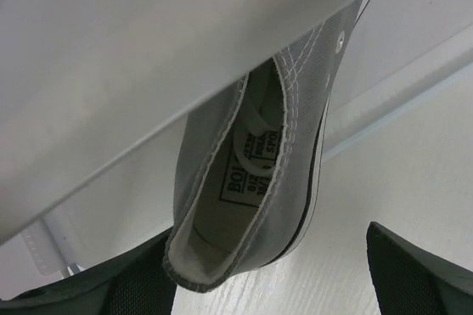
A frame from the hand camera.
The label at (237, 181) left of the gripper? True or false?
True.

What's the along-axis gap between the gripper tips and the grey shoe at (255, 188), in inches? Don't use digits.
One inch.

With 0.6 inches more along my pointing direction, would I still be short of the label at (237, 181)? True or false?
True.

